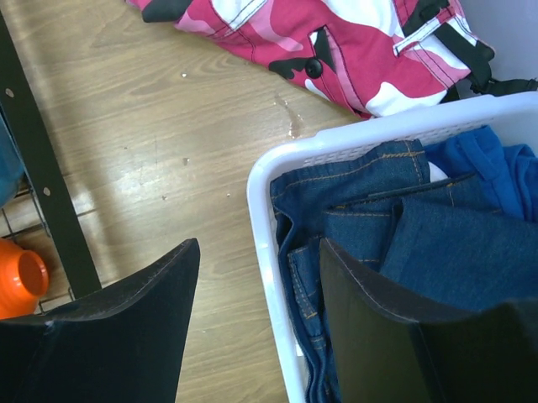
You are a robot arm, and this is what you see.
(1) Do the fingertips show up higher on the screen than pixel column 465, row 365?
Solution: yes
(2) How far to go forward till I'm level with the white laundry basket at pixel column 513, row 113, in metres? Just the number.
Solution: 0.138
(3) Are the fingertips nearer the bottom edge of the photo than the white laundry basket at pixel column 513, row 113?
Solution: yes
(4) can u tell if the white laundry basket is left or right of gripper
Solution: right
